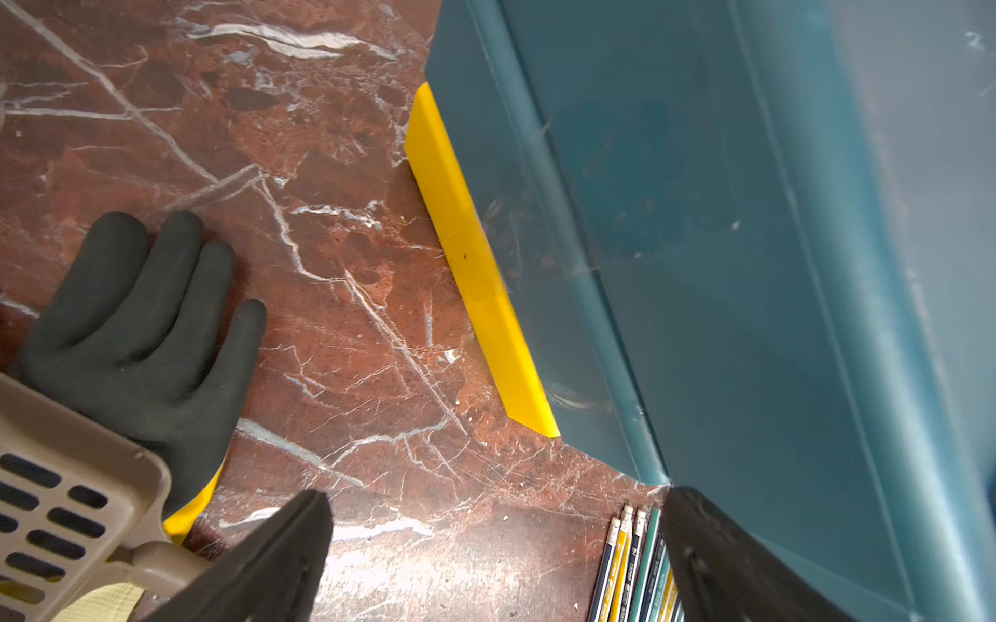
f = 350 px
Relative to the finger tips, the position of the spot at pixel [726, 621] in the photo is lower.
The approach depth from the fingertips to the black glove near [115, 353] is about 8 cm.
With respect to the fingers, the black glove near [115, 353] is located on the left.
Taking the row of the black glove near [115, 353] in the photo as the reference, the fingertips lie below it.
